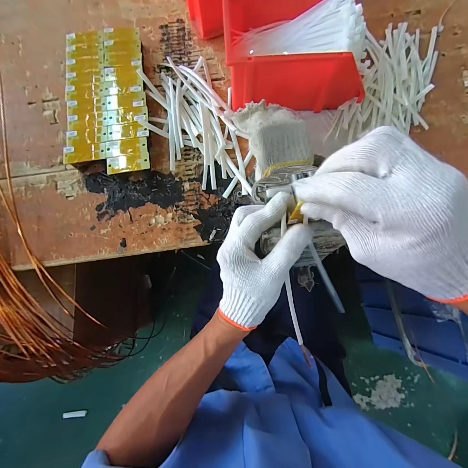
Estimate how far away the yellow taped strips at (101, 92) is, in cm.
42.9
